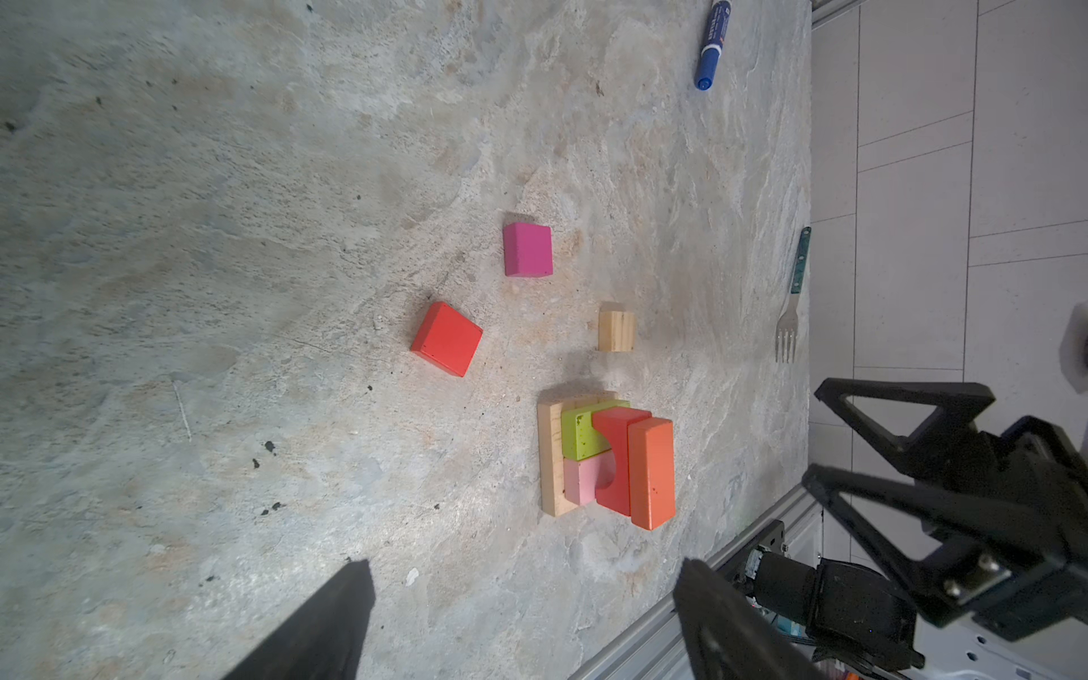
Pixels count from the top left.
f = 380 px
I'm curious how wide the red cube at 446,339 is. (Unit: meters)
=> 0.034
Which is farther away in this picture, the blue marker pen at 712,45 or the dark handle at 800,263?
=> dark handle
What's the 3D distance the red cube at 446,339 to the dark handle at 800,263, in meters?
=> 0.609
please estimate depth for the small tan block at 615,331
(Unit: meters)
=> 0.303
